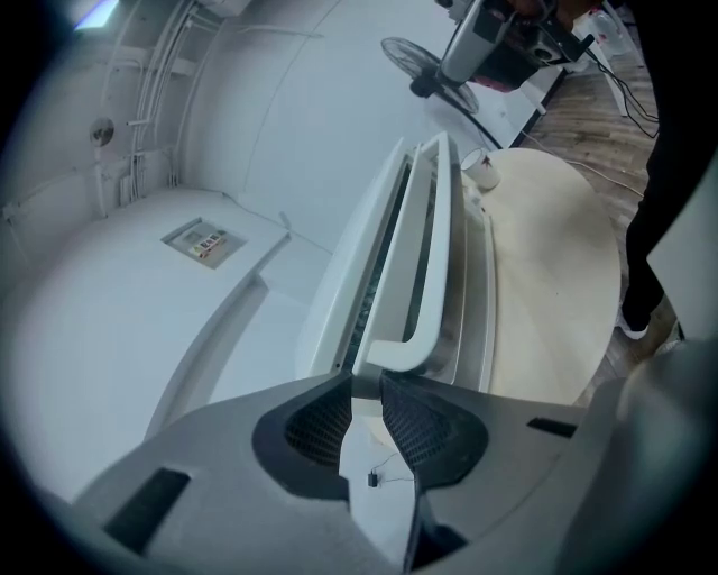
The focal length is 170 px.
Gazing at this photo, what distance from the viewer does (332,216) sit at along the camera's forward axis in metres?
1.441

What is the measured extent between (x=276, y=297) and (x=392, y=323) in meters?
1.228

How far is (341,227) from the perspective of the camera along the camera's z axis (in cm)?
149.1

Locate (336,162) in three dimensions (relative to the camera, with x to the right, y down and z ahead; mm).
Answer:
(-219, -1025, 1185)

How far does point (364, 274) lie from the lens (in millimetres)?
138

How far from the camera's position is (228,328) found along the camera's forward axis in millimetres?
825

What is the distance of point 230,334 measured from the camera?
814mm

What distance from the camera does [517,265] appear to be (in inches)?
9.66

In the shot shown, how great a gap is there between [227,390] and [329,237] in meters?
1.394

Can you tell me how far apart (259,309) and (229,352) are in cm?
34.6

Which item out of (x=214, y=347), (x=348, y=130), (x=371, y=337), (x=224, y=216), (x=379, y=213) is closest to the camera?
(x=371, y=337)

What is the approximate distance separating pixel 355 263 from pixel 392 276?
3.4 centimetres

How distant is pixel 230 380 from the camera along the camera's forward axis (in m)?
0.663

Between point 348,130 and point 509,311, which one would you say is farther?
point 348,130

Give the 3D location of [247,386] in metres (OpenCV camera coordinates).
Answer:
(-0.587, 0.503, 0.691)

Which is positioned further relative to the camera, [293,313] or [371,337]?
[293,313]

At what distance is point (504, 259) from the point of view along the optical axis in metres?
0.275
